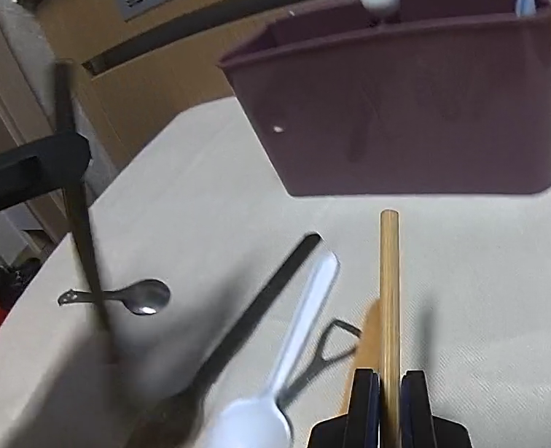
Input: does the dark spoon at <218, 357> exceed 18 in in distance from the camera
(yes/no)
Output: no
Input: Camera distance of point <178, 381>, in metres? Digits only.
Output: 0.225
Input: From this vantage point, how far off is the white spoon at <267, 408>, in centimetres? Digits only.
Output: 17.8
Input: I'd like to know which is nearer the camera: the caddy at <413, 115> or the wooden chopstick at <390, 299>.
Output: wooden chopstick
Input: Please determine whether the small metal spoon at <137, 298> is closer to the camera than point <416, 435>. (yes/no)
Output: no
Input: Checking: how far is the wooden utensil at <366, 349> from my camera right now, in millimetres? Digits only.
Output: 186
